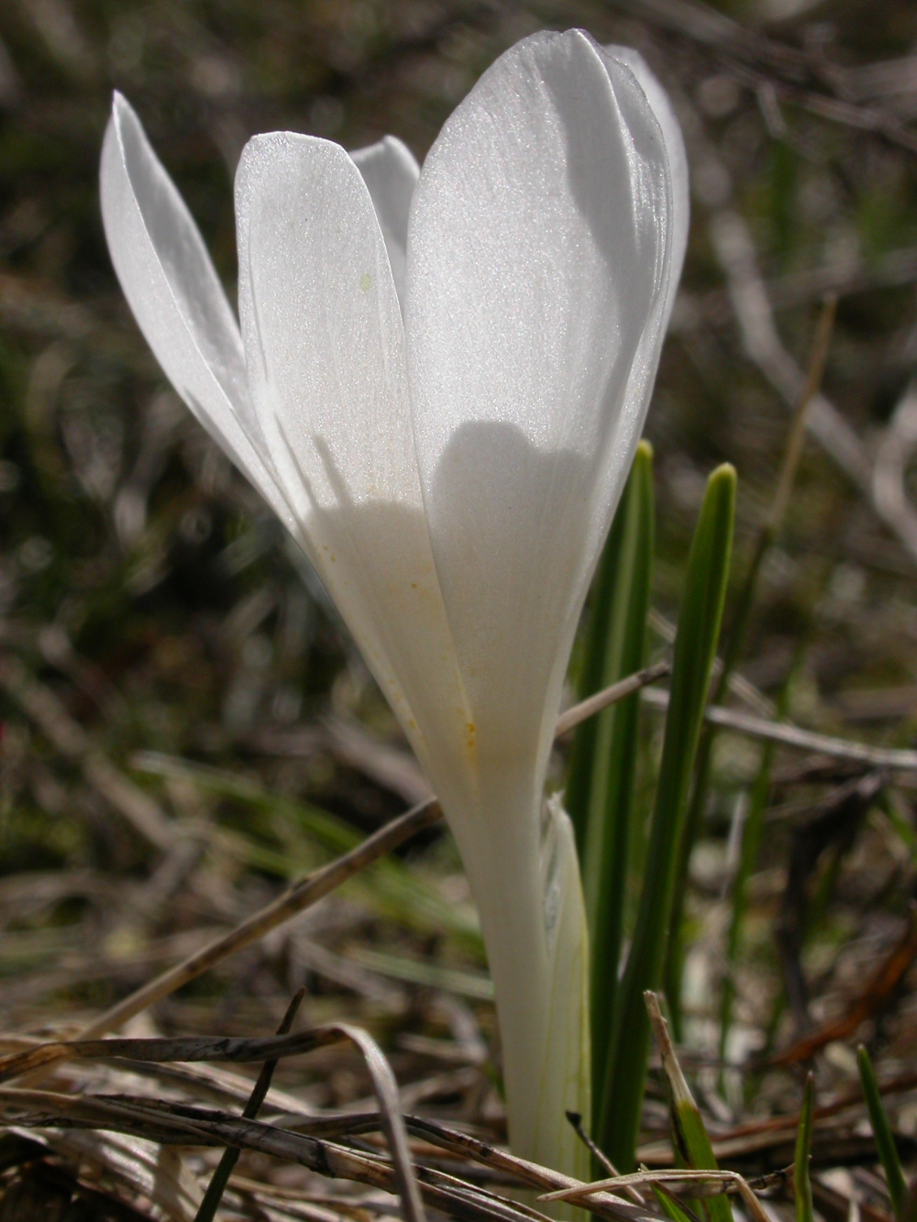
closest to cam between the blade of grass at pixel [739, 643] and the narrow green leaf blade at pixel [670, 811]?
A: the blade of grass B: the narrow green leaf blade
B
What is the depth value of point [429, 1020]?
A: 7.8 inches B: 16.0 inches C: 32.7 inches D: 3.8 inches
A
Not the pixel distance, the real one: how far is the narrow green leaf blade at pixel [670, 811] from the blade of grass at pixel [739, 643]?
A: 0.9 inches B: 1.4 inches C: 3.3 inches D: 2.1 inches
B
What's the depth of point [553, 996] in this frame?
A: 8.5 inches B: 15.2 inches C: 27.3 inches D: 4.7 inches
D
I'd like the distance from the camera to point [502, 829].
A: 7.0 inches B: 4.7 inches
B
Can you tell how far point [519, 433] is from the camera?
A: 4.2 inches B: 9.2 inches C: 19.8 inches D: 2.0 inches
A
